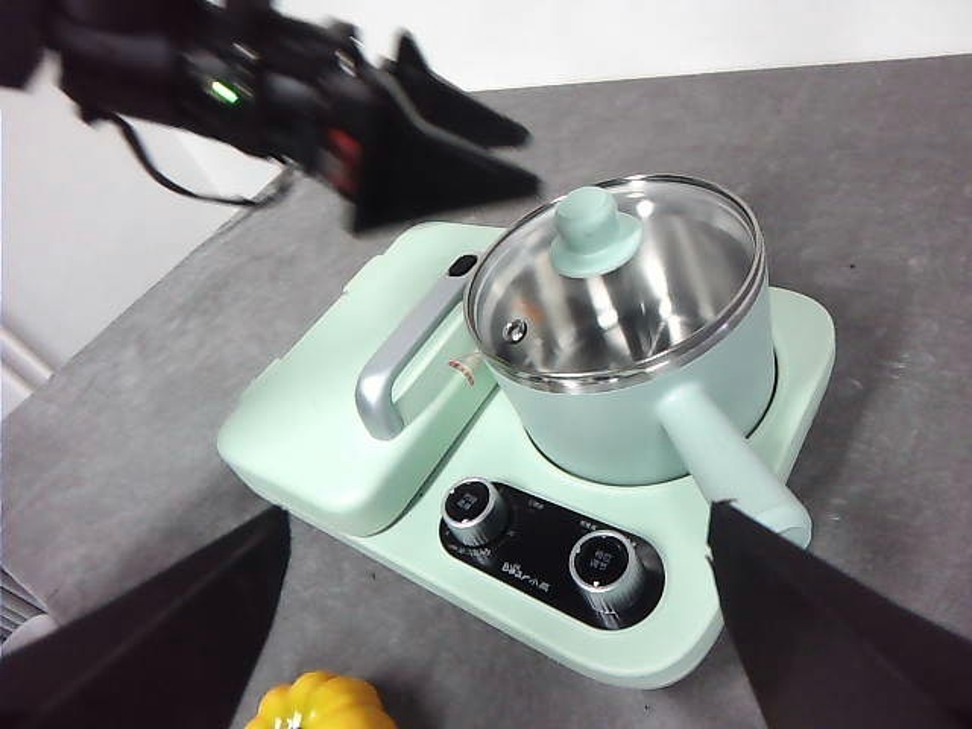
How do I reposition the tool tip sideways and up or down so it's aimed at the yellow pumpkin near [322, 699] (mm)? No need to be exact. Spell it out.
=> left by ninety millimetres and down by two hundred seventeen millimetres
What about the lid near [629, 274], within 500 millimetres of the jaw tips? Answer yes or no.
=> yes
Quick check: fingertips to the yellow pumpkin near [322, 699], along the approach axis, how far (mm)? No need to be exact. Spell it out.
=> one hundred sixty-two millimetres
